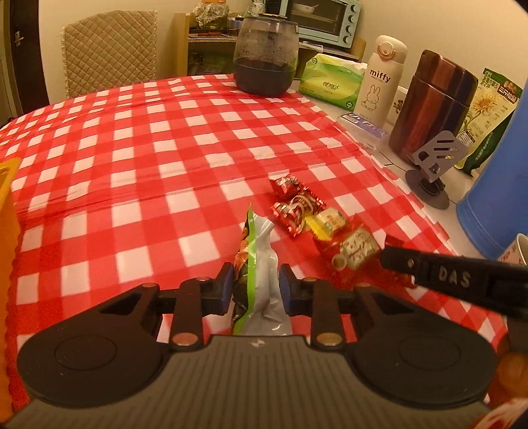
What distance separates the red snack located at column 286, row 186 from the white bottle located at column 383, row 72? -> 31.2 centimeters
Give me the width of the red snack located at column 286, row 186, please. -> 2.8 centimeters
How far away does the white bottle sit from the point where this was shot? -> 34.3 centimeters
